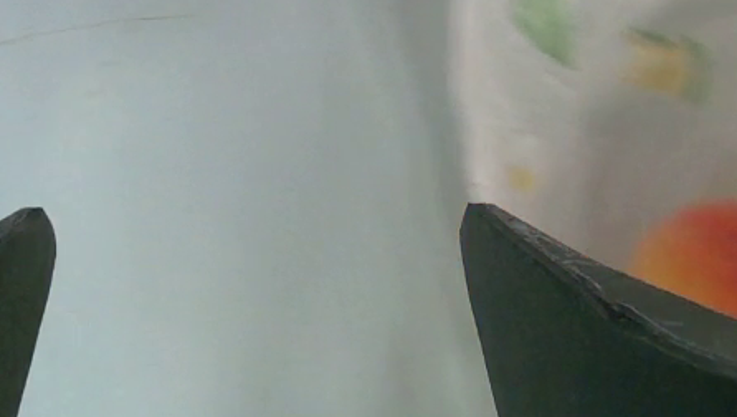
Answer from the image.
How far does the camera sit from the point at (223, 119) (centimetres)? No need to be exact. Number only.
30
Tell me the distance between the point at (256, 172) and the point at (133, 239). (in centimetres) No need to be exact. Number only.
6
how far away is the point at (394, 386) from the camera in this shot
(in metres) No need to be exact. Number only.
0.31
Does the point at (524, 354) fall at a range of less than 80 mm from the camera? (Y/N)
N
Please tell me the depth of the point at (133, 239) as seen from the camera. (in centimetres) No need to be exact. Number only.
28
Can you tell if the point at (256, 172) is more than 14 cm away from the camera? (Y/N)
Y
